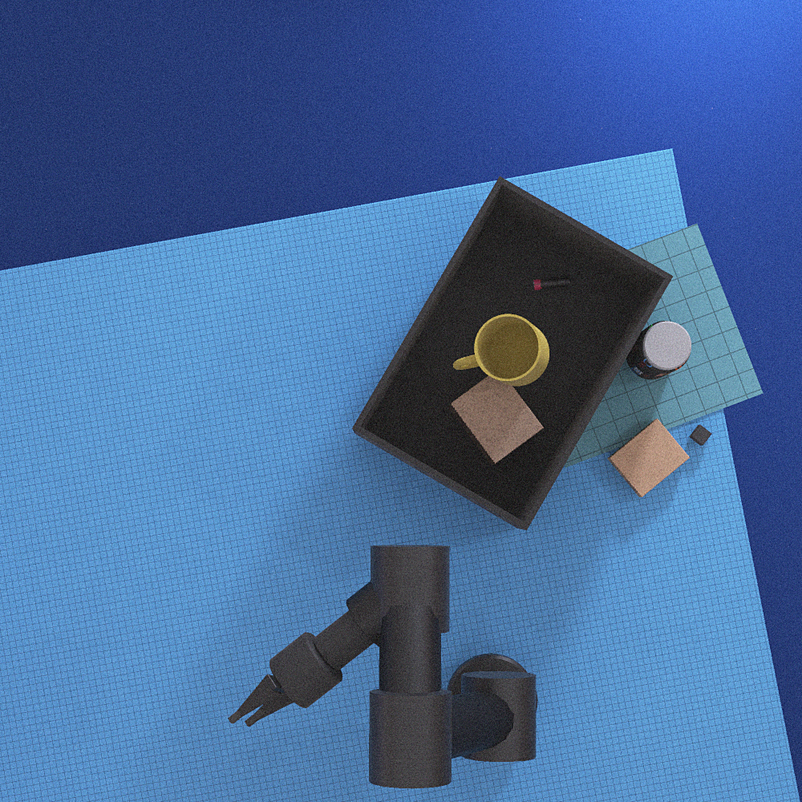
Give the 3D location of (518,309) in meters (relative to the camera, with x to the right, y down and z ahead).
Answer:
(0.164, -0.127, 2.342)

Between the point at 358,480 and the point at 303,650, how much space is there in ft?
1.242

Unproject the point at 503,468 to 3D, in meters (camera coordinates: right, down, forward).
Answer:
(0.142, 0.094, 2.328)

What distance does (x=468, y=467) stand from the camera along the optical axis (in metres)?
2.328

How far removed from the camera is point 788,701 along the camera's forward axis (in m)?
2.924

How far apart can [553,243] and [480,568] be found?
0.463 m

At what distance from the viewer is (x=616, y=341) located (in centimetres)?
233.9

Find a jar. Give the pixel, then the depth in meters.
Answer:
(659,350), 2.189 meters

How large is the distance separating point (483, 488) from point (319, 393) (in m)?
0.262

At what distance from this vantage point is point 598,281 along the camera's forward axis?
234.4cm

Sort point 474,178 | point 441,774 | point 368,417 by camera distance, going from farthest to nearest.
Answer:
point 474,178
point 368,417
point 441,774

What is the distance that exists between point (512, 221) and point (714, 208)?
748mm

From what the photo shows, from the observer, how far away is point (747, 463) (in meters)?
2.949

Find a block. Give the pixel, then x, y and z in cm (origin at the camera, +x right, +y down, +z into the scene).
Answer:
[700,435], at (41.3, 4.7, 231.7)

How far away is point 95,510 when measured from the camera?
2.330 meters

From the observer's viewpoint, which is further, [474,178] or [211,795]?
[474,178]

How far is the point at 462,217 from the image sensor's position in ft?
7.728

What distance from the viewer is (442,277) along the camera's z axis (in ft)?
7.141

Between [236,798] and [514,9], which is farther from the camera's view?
[514,9]
